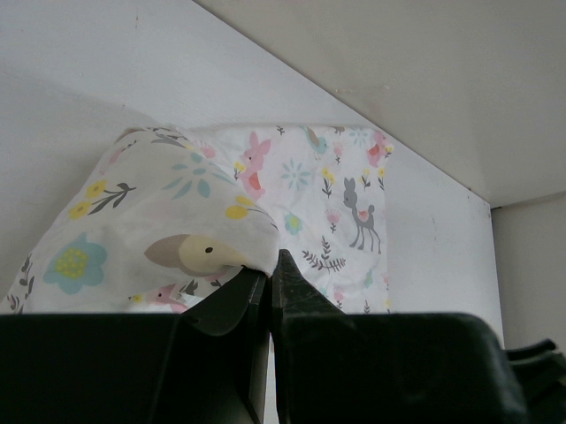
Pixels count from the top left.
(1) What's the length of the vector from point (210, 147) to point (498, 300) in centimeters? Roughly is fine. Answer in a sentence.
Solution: A straight line from point (210, 147) to point (498, 300) would be 70 centimeters long.
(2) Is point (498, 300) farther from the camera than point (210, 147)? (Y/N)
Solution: Y
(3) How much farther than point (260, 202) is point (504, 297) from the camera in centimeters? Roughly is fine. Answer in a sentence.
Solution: Depth-wise, point (504, 297) exceeds point (260, 202) by 40 centimeters.
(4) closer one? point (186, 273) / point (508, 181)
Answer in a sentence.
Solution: Looking at point (186, 273) and point (508, 181), what sits nearer the lens is point (186, 273).
